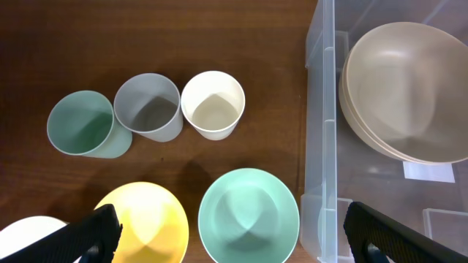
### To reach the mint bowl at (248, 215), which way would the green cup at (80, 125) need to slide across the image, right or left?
right

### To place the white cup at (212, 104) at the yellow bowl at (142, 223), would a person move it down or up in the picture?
down

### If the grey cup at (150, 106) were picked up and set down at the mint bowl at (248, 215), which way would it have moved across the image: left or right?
right

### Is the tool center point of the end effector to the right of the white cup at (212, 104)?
yes

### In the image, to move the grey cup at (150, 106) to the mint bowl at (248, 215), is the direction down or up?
down

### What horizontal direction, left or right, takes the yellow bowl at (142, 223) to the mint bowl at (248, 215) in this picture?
right

